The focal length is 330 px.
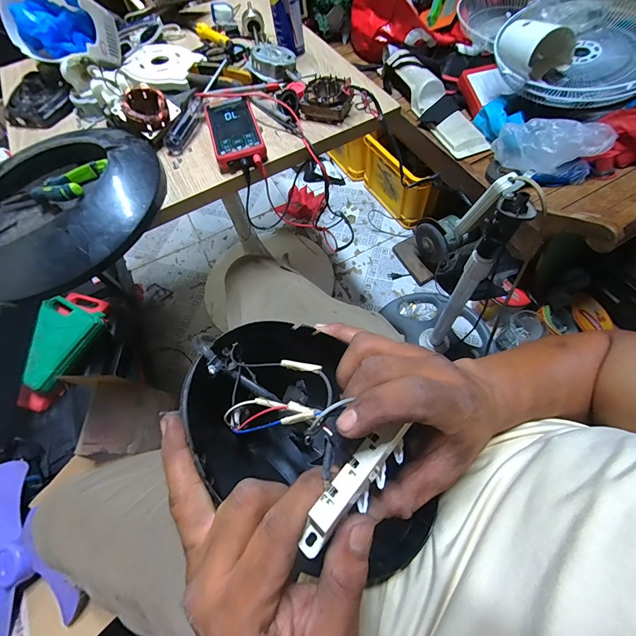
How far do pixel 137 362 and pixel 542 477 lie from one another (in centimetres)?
115.4

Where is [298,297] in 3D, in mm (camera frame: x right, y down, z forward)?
(-30, -38, 558)

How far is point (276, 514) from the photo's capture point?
189 millimetres

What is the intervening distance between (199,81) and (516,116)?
0.792 metres

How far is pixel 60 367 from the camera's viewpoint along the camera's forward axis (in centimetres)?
88.8

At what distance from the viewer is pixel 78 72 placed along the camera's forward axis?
21.55 inches

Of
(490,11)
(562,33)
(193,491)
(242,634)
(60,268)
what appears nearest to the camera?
(242,634)

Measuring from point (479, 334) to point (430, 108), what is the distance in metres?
0.744

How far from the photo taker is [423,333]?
3.430 feet

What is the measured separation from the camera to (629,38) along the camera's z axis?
0.770 m

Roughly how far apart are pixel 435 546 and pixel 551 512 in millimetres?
82

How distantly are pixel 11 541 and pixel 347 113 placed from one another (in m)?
1.011

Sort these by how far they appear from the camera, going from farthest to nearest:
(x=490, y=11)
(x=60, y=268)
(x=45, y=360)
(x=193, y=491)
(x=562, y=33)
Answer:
(x=490, y=11) → (x=45, y=360) → (x=562, y=33) → (x=60, y=268) → (x=193, y=491)

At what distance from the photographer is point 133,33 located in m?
0.680

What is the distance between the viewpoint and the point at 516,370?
30.1cm

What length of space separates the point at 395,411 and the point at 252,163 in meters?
0.440

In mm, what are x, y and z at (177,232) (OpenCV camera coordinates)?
(-590, -370, 1431)

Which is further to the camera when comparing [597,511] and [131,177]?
[131,177]

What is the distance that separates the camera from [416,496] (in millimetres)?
222

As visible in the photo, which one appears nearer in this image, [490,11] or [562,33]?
[562,33]

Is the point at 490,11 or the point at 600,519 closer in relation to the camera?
the point at 600,519

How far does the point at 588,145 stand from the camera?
0.710 metres

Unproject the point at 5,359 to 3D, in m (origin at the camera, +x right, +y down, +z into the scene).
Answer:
(-0.743, 0.091, 0.864)
